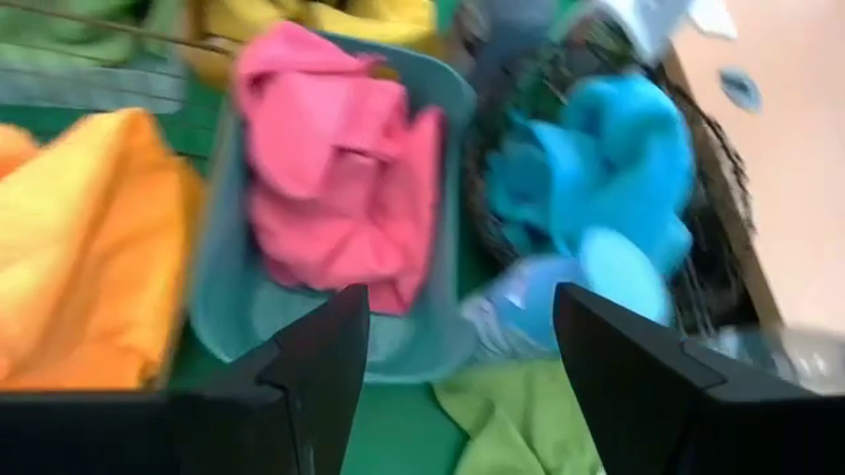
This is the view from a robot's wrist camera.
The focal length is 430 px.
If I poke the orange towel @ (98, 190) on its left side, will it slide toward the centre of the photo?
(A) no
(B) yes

B

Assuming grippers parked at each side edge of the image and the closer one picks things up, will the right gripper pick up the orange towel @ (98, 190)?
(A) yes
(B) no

B

